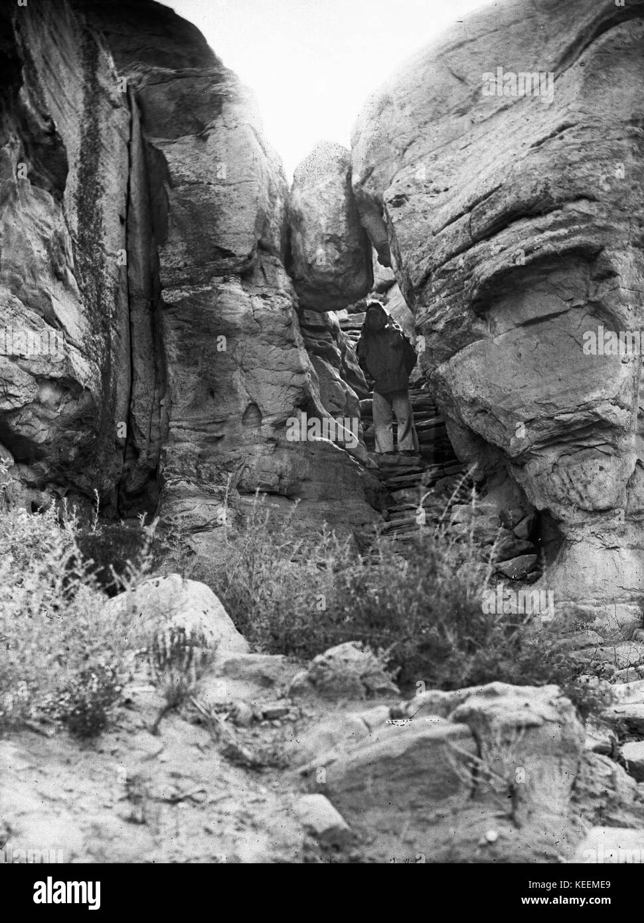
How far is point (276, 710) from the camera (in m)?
6.09
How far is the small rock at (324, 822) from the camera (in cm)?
506.6
